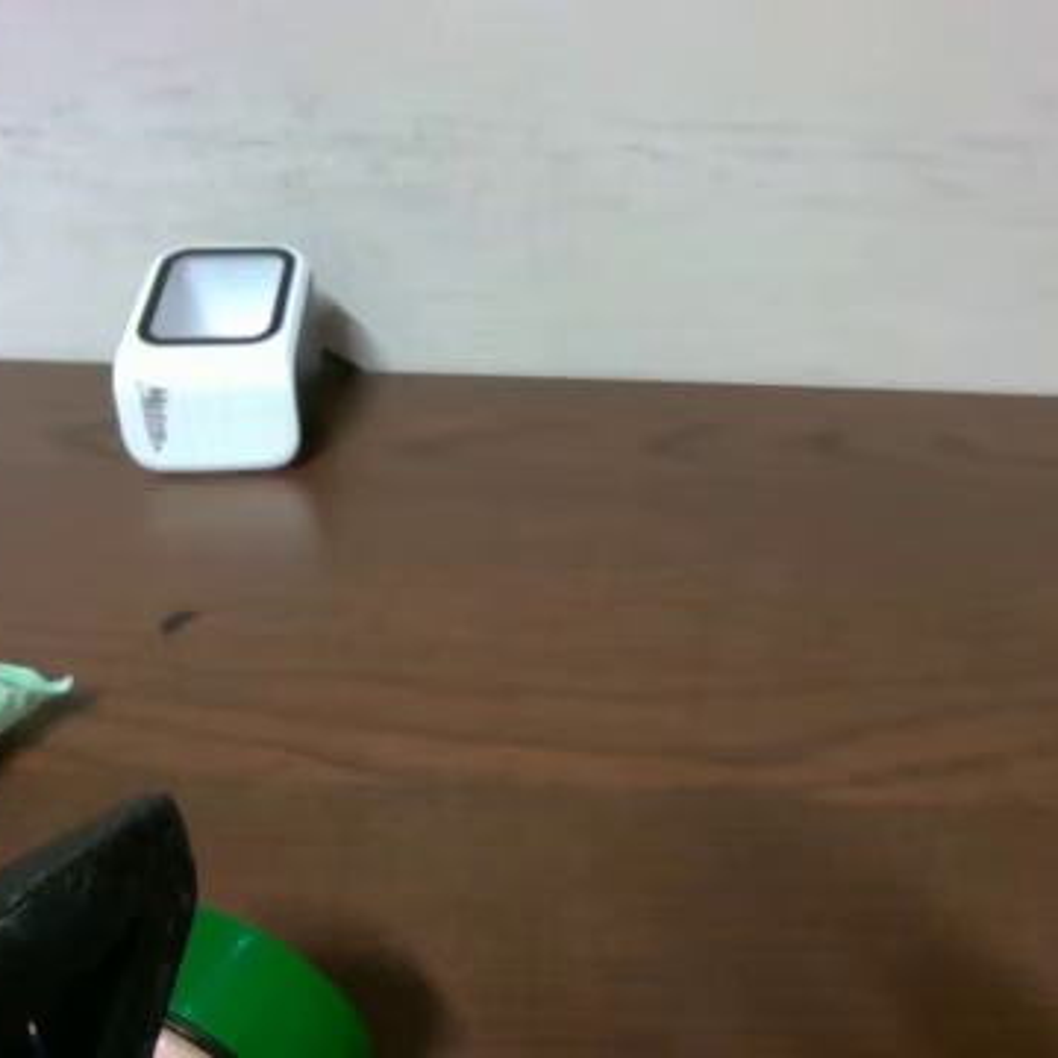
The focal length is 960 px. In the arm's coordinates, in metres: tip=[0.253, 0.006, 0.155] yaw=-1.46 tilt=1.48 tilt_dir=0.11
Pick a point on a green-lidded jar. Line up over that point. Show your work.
Green-lidded jar: at (260, 1009)
Spot straight below the gripper: below the picture
Error right in the picture ≈ -0.078 m
Error up in the picture ≈ 0.051 m
Picture right, in the arm's axes = (cos(yaw), sin(yaw)) = (cos(-1.46), sin(-1.46)) = (0.111, -0.994)
Picture up, in the arm's axes = (-sin(yaw), cos(yaw)) = (0.994, 0.111)
Move = error right × picture right + error up × picture up = -0.078 × (0.111, -0.994) + 0.051 × (0.994, 0.111) = (0.042, 0.083) m
Goal = tip + move = (0.253, 0.006) + (0.042, 0.083) = (0.295, 0.089) m
Distance to move = √(0.042² + 0.083²) = 0.093 m
Lined up before the move (within 0.02 m)? 0.093 ≥ 0.02, so no
